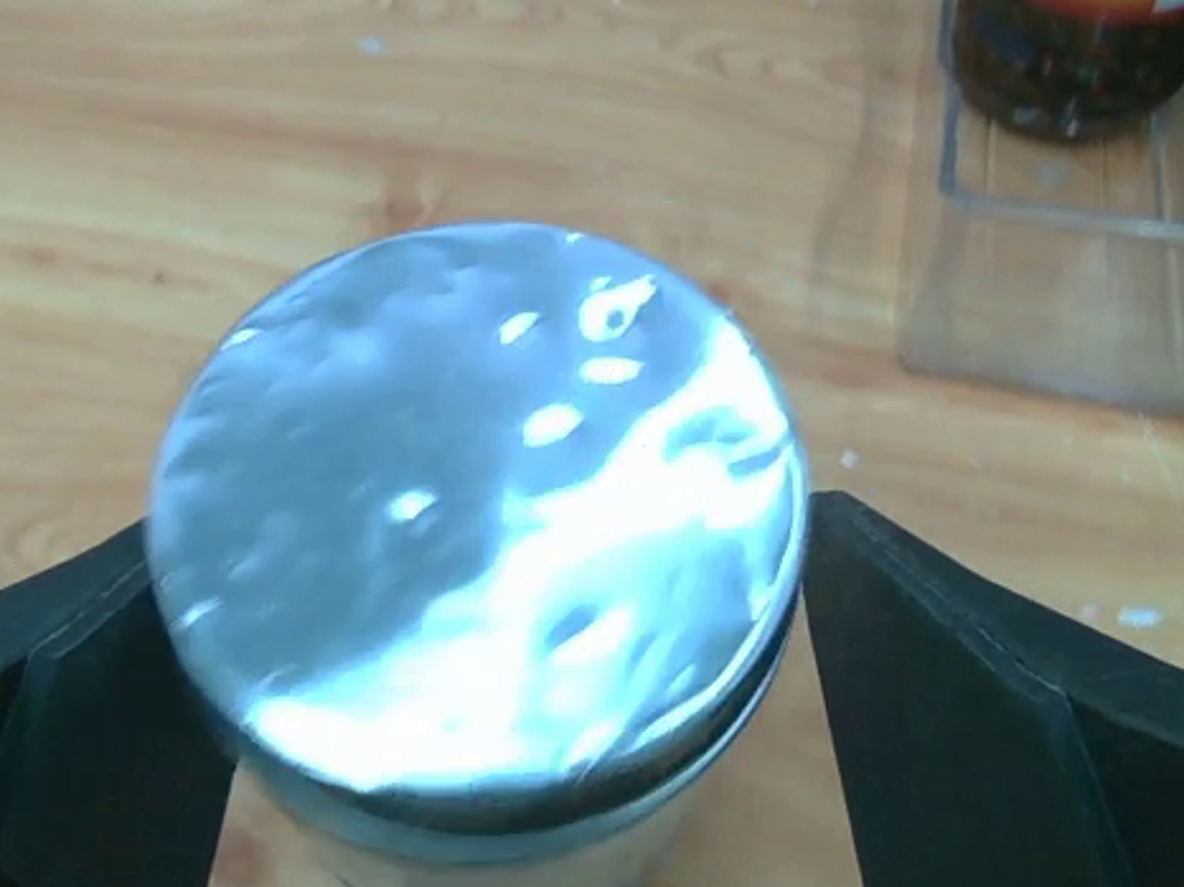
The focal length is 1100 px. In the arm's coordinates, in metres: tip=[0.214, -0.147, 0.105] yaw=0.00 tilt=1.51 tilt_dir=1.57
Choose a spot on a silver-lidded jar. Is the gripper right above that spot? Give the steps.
Silver-lidded jar: at (481, 481)
Spot straight below the gripper: (537, 513)
Offset right in the picture ≈ -0.002 m
Offset up in the picture ≈ -0.027 m (as if seen from straight overhead; perspective puts the point's pixel above the landing spot)
Picture right, in the arm's axes = (cos(yaw), sin(yaw)) = (cos(0.00), sin(0.00)) = (1.000, 0.000)
Picture up, in the arm's axes = (-sin(yaw), cos(yaw)) = (0.000, 1.000)
Move = offset right · picture right + offset up · picture up = -0.002 · (1.000, 0.000) + (-0.027) · (0.000, 1.000) = (-0.002, -0.027) m
Target = tip + move = (0.214, -0.147) + (-0.002, -0.027) = (0.212, -0.174) m
Length of the move = √((-0.002)² + (-0.027)²) = 0.027 m
Lined up (within 0.02 m)? 0.027 ≥ 0.02, so no
